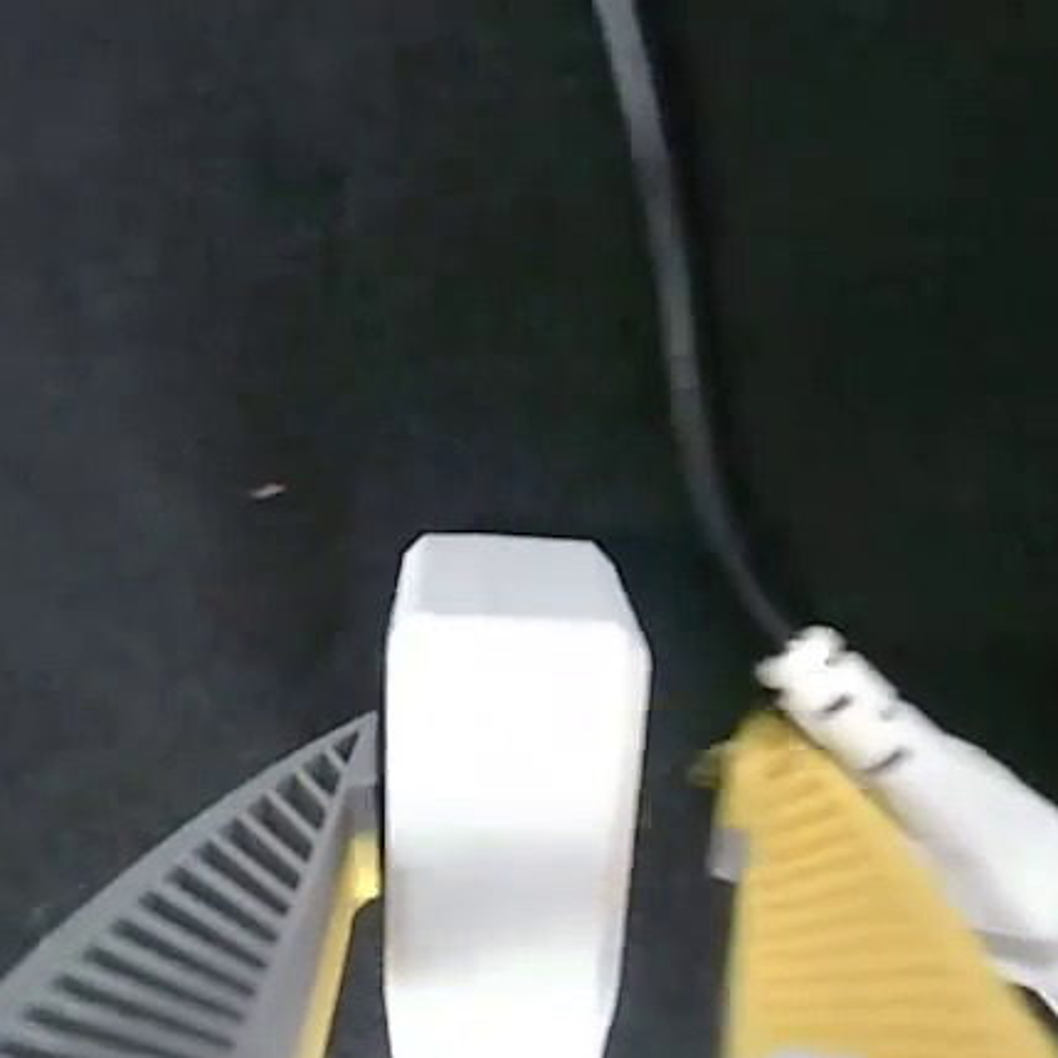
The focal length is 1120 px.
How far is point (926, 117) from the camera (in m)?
0.095
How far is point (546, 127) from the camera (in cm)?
9.9
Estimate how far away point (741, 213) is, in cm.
9.9
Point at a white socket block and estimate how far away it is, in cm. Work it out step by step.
Location: (514, 647)
Opposite edges: (386, 822), (633, 837)
Apparent size = √((633 − 386)² + (837 − 822)²) = 247 px
Actual size ≈ 2.1 cm
Depth = focal length × actual size ÷ apparent size = 1120 × 2.1 ÷ 247 = 9.5 cm
